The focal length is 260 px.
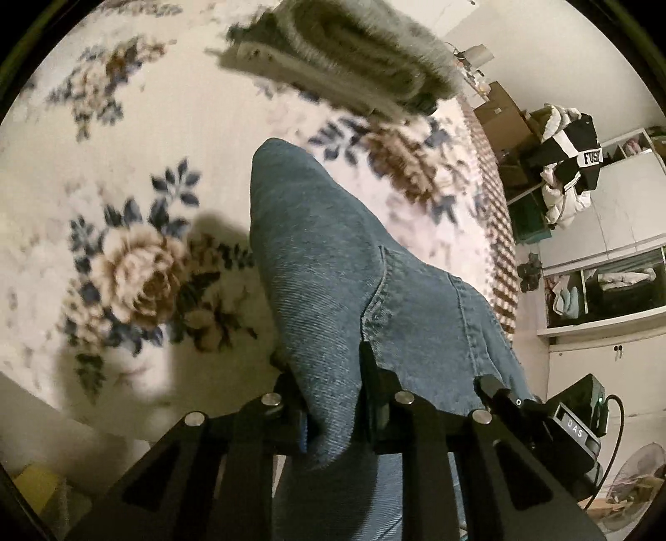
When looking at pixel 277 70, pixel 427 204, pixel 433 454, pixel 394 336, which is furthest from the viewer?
pixel 427 204

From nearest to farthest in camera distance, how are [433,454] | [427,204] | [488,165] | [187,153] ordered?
[433,454] < [187,153] < [427,204] < [488,165]

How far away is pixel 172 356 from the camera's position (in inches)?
7.48

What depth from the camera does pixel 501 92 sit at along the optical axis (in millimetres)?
1216

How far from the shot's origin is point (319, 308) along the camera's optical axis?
116 millimetres

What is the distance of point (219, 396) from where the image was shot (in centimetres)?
20.6

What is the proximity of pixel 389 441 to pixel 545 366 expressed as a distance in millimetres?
3424

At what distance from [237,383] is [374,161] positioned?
0.319 metres

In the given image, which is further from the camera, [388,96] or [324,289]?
[388,96]

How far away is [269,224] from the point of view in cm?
13.1

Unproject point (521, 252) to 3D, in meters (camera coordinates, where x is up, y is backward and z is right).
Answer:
(0.266, -1.921, 1.743)

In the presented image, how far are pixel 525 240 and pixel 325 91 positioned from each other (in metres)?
2.389

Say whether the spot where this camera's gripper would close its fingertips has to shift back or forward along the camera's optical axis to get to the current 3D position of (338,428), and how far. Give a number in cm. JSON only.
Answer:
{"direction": "back", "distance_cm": 4.6}

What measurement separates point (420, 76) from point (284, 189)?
0.293m

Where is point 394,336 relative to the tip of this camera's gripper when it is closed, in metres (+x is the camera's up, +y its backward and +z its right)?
(0.000, -0.025, 0.037)

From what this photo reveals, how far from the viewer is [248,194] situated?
232mm

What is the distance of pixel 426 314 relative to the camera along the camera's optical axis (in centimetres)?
17.8

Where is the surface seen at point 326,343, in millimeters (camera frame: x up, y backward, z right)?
(-27, -108, -4)

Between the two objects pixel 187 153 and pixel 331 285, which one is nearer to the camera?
pixel 331 285

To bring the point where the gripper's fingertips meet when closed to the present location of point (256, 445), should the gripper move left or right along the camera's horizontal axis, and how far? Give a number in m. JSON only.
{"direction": "left", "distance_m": 0.022}

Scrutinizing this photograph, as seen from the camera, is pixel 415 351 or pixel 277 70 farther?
pixel 277 70

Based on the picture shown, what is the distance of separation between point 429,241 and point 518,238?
86.35 inches

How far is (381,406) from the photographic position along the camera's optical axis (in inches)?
3.12

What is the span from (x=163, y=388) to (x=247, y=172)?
0.228 m

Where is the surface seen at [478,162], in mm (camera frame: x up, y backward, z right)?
(291, -505, 350)

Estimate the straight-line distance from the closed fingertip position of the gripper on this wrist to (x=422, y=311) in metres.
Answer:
0.079

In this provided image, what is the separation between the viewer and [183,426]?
0.061 metres
